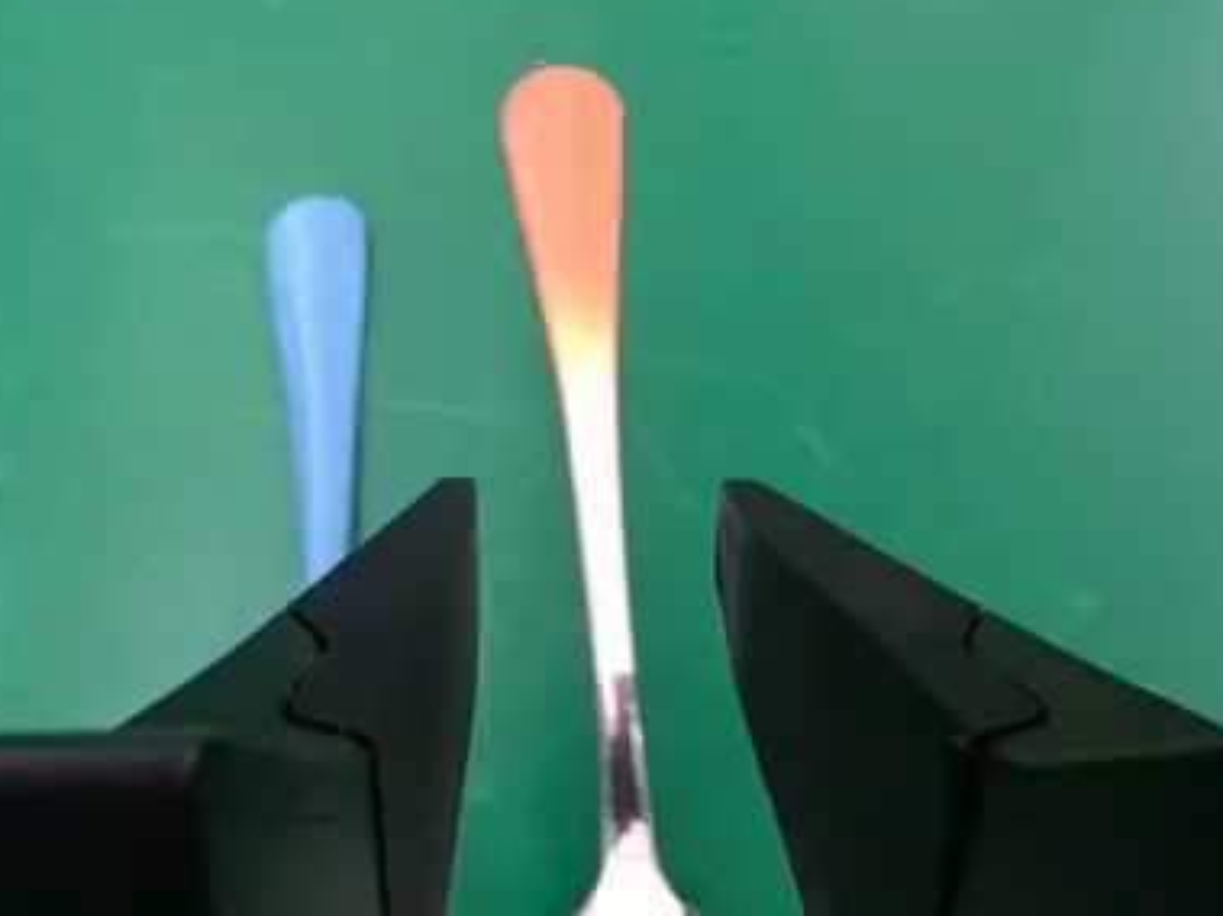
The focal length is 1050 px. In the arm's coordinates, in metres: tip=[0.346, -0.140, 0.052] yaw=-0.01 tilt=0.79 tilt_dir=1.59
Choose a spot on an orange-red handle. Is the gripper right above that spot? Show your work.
Orange-red handle: at (563, 175)
Going straight down, the gripper lands at: (582, 625)
Error right in the picture ≈ -0.002 m
Error up in the picture ≈ 0.080 m
Picture right, in the arm's axes = (cos(yaw), sin(yaw)) = (cos(-0.01), sin(-0.01)) = (1.000, -0.010)
Picture up, in the arm's axes = (-sin(yaw), cos(yaw)) = (0.010, 1.000)
Move = error right × picture right + error up × picture up = -0.002 × (1.000, -0.010) + 0.080 × (0.010, 1.000) = (-0.001, 0.080) m
Goal = tip + move = (0.346, -0.140) + (-0.001, 0.080) = (0.345, -0.060) m
Length of the move = √((-0.001)² + 0.080²) = 0.080 m
Lined up (within 0.02 m)? 0.080 ≥ 0.02, so no
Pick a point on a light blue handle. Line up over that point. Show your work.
Light blue handle: at (321, 285)
Going straight down, the gripper lands at: (582, 625)
Error right in the picture ≈ -0.045 m
Error up in the picture ≈ 0.059 m
Picture right, in the arm's axes = (cos(yaw), sin(yaw)) = (cos(-0.01), sin(-0.01)) = (1.000, -0.010)
Picture up, in the arm's axes = (-sin(yaw), cos(yaw)) = (0.010, 1.000)
Move = error right × picture right + error up × picture up = -0.045 × (1.000, -0.010) + 0.059 × (0.010, 1.000) = (-0.044, 0.059) m
Goal = tip + move = (0.346, -0.140) + (-0.044, 0.059) = (0.302, -0.081) m
Length of the move = √((-0.044)² + 0.059²) = 0.074 m
Lined up before moving (within 0.02 m)? 0.074 ≥ 0.02, so no
